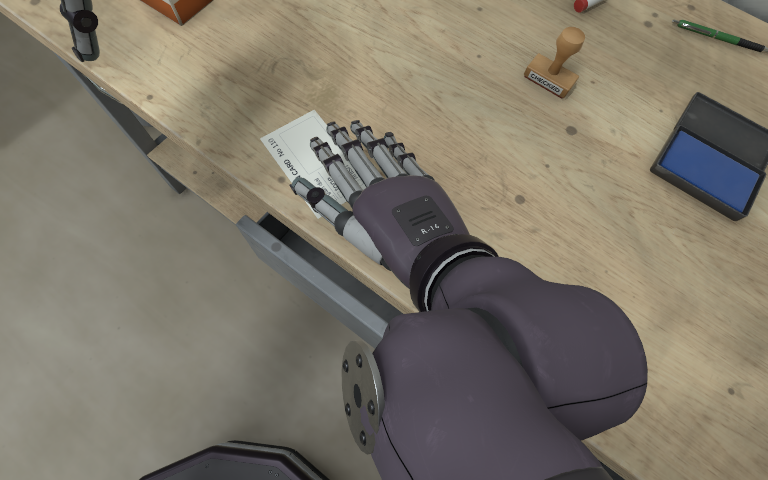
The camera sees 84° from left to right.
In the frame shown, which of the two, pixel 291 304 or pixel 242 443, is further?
pixel 291 304

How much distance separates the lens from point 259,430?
1202 millimetres

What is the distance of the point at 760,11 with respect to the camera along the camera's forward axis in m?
0.621

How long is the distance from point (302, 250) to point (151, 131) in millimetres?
1244

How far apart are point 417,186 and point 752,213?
0.428m

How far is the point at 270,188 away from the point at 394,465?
1.241 feet

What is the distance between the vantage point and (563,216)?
0.482m

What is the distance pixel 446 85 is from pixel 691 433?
0.455 meters

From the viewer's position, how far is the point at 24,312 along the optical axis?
4.237 ft

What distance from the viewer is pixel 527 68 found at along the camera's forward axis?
0.538 metres

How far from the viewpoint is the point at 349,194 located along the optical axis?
35.6cm

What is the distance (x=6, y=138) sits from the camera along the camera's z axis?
1507 mm

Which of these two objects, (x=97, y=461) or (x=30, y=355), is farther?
(x=30, y=355)

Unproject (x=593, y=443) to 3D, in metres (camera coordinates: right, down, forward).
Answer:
(0.194, 0.189, 0.398)

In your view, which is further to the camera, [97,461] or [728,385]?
[97,461]

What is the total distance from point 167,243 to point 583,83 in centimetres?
129.3

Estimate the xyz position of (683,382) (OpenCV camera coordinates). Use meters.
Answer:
(0.294, 0.140, 0.421)

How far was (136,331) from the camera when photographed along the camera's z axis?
1286mm

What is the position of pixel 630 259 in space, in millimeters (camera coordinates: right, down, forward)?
(268, 21, 467)

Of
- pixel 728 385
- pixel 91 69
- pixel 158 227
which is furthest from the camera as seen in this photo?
pixel 158 227

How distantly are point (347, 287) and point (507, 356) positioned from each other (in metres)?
0.440

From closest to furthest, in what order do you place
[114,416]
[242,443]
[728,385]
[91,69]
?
[728,385]
[91,69]
[242,443]
[114,416]

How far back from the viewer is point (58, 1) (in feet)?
1.855
